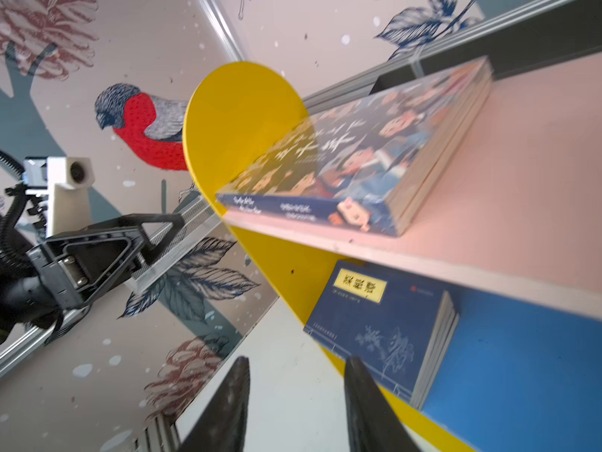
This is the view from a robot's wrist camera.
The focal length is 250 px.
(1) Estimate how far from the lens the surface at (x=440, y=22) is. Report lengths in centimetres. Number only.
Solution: 38.5
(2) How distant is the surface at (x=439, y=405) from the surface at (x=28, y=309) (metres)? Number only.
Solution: 0.471
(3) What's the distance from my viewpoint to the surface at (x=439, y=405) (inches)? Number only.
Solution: 11.8
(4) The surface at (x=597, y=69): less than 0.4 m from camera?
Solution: Yes
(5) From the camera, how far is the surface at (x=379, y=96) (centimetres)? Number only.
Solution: 26.1
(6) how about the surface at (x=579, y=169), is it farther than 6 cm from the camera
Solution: Yes
